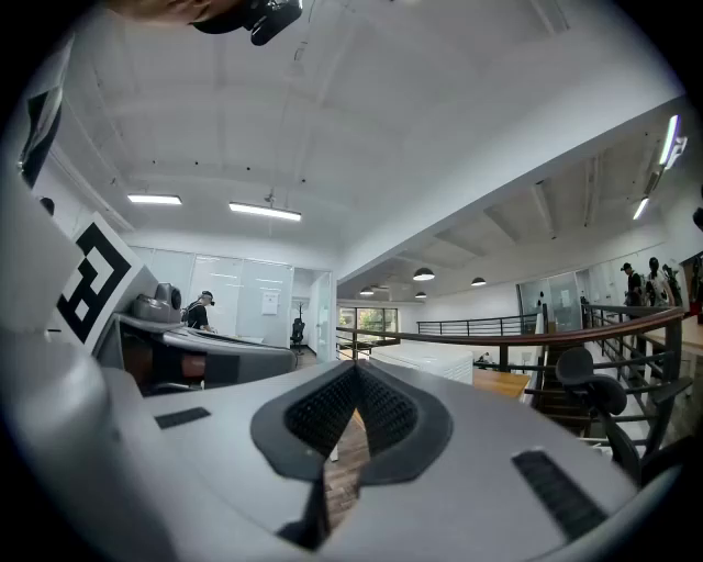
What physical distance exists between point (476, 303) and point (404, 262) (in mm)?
2958

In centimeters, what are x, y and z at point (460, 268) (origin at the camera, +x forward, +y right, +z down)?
(542.3, 373.6, -41.0)

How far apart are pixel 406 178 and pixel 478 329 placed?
5.605 meters

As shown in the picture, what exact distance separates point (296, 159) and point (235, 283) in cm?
263.3

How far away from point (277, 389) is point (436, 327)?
7.138 metres

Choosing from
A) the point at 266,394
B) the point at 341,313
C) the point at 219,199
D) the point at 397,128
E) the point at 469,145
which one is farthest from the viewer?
the point at 341,313

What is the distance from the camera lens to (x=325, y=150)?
216.0cm

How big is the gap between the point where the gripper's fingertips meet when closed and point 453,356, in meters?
0.619

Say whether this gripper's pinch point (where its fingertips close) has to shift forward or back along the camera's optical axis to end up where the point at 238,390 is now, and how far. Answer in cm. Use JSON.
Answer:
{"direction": "back", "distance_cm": 5.2}

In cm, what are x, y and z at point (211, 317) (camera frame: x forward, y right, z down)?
(265.8, -292.7, 76.6)

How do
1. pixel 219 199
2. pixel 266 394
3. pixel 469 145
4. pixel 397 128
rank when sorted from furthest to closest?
pixel 219 199 > pixel 397 128 > pixel 469 145 > pixel 266 394

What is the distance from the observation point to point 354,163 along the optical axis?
2.384 m

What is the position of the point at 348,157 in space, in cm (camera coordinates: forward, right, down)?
(229.2, -13.5, -195.0)

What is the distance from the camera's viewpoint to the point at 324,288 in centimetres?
412.4

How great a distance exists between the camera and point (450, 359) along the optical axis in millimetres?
516

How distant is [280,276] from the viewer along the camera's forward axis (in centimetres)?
342.8

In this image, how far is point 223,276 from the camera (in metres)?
2.879

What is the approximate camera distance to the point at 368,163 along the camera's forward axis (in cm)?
238.8

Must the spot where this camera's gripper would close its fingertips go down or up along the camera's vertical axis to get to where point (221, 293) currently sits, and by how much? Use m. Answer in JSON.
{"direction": "down", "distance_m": 0.230}

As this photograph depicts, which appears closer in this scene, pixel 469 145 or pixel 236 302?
pixel 469 145

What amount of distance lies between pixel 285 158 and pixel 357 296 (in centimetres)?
480.9

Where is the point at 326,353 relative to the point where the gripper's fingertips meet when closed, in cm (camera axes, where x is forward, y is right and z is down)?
(360.4, -71.5, 171.3)

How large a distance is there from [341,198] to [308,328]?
4.034 metres

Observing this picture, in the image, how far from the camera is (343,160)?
7.672 feet

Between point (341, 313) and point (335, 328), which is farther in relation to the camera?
point (341, 313)

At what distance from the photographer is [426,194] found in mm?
1607

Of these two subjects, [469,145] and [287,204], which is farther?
[287,204]
